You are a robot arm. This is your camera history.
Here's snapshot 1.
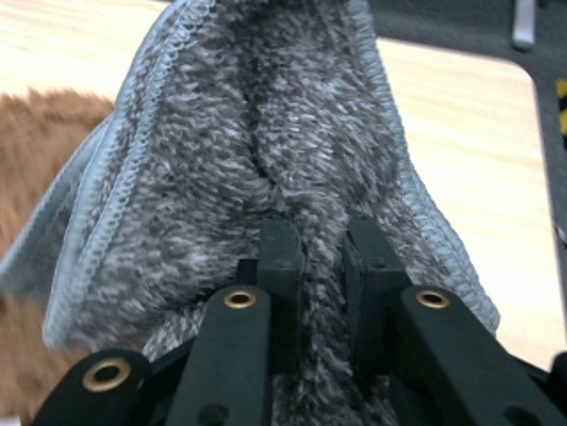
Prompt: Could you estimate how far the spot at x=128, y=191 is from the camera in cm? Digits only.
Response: 9.5

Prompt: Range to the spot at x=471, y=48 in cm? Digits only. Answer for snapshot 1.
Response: 145.6

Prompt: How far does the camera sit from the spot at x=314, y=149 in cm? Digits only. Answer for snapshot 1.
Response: 11.2

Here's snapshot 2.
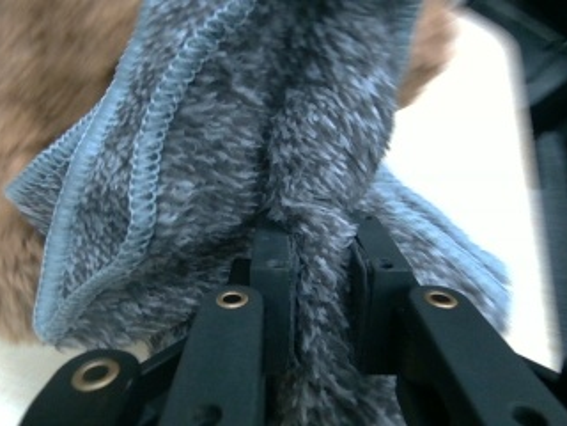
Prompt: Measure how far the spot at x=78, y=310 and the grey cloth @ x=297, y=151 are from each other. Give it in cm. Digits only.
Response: 6.1

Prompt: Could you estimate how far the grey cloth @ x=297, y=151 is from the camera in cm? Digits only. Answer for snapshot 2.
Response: 8.3

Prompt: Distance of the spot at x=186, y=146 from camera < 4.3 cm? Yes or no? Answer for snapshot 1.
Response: no

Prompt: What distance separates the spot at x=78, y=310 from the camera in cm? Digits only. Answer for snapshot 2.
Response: 8.8

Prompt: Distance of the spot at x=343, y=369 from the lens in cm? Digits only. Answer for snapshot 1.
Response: 8.5

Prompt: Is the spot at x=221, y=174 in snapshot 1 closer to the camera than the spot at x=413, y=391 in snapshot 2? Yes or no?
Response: no

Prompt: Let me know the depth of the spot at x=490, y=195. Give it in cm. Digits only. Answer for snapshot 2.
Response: 29.3

